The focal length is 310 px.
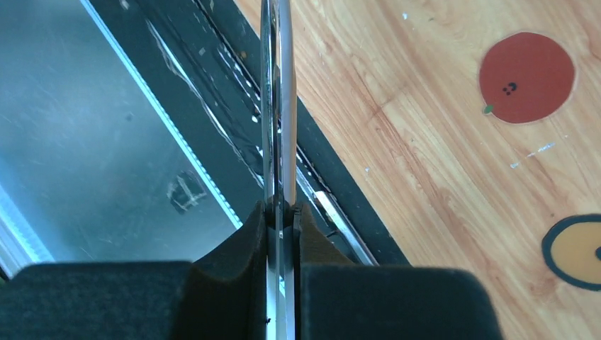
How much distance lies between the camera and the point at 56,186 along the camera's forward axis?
1.570 feet

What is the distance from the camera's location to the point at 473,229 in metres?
0.333

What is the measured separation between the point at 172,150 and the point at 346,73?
248mm

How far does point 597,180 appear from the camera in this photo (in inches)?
11.55

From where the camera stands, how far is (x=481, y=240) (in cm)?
33.3

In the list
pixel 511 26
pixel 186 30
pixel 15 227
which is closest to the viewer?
pixel 511 26

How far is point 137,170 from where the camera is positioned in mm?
430

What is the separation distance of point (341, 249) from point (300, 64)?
0.728 feet

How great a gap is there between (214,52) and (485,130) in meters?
0.317

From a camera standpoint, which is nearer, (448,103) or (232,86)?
(448,103)

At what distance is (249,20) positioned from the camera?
1.147 ft

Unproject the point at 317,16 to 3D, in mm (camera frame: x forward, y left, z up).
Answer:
(330, -21, 165)

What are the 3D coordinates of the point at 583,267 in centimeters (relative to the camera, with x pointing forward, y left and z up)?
(31.0, -29.3, -10.2)

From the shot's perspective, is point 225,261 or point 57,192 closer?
point 225,261

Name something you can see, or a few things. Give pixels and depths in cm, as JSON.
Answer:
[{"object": "yellow-and-black disc", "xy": [578, 251], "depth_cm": 30.9}]

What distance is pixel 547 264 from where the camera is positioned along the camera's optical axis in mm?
319

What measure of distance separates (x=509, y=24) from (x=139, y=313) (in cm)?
36.7

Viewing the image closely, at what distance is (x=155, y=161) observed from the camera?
0.419 metres
